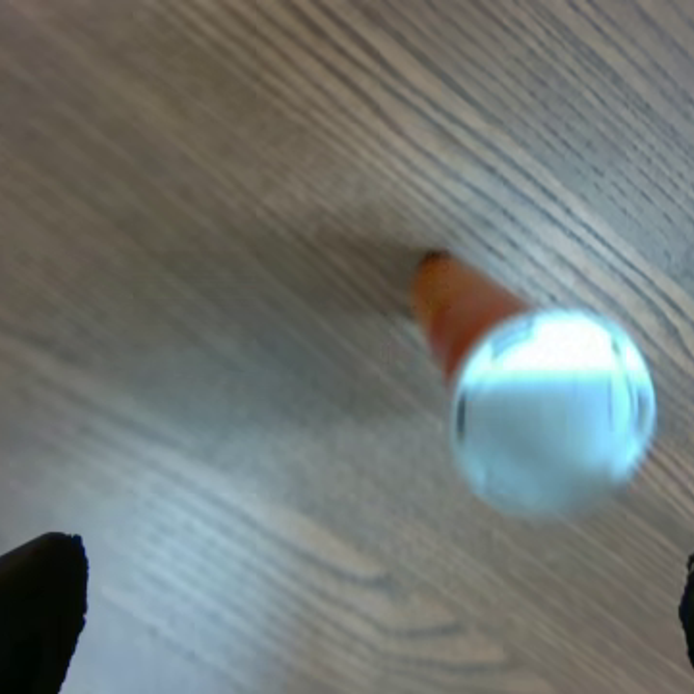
Lining the jaws up with the white cap requires a translation of 1.1in to the right and 0.9in up.
The white cap lies at roughly 3.9in from the camera.
